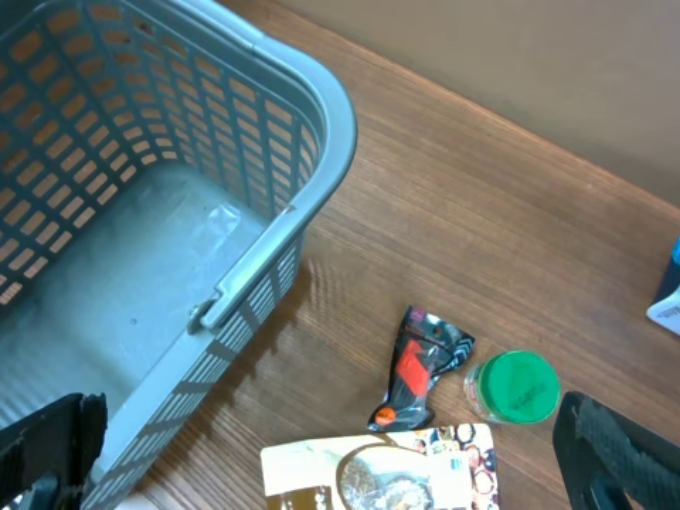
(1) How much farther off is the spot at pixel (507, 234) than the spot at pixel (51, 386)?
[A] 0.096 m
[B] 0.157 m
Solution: A
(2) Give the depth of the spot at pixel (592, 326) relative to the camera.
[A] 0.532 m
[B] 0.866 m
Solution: A
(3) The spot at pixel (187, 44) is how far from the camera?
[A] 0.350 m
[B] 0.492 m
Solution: A
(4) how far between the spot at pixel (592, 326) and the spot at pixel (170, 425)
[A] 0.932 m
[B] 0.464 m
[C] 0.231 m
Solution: B
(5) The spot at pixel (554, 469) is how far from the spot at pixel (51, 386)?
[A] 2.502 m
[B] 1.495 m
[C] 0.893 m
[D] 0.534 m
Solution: D
